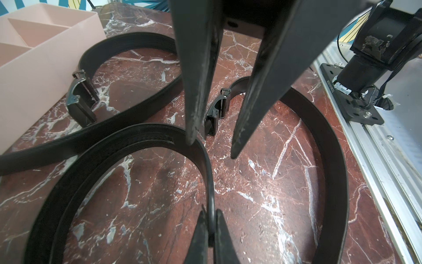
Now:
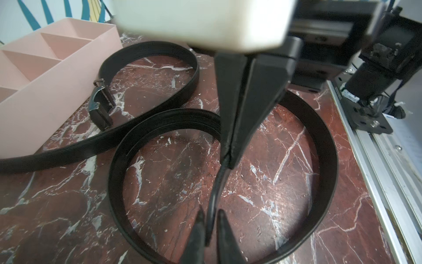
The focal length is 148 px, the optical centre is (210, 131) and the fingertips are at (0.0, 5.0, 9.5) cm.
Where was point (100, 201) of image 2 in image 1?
[82, 206]
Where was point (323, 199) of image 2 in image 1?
[326, 191]
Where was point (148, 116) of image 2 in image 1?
[136, 111]
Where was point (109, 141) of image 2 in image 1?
[92, 139]
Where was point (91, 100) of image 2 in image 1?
[70, 93]
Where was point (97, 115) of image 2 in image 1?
[77, 110]
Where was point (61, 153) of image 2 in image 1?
[35, 153]
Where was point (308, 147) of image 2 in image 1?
[305, 140]
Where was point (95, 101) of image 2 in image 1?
[74, 94]
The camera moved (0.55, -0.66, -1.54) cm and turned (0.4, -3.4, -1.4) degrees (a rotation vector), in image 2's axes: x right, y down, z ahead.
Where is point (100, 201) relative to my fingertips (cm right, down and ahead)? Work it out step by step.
Same point in image 1: (82, 206)
Lens distortion: small
With the camera's turn undone = (82, 206) rotated by (-0.4, 3.4, 1.4) degrees = (95, 201)
Disparity in x = 95 - 100 = -5 px, too small to triangulate
Depth by eye: about 18.3 cm
Right of the camera: about -13.7 cm
Down from the camera: about 8.1 cm
Offset = (right, down, depth) - fingertips = (-13.7, 8.1, 18.3) - (0.0, 5.0, 9.5) = (-13.7, 3.1, 8.8) cm
Between the fingers? no
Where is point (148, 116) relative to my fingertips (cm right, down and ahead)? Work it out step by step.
Same point in image 1: (136, 111)
Lens distortion: small
With the camera's turn undone = (136, 111) rotated by (-0.4, 3.4, 1.4) degrees = (147, 111)
Disparity in y = 111 - 116 = -5 px, too small to triangulate
Depth by eye: about 23.5 cm
Right of the camera: about -9.9 cm
Down from the camera: about -2.2 cm
Offset = (right, down, depth) - fingertips = (-9.9, -2.2, 23.5) - (0.0, 5.0, 9.5) = (-9.9, -7.2, 14.0) cm
Between the fingers? no
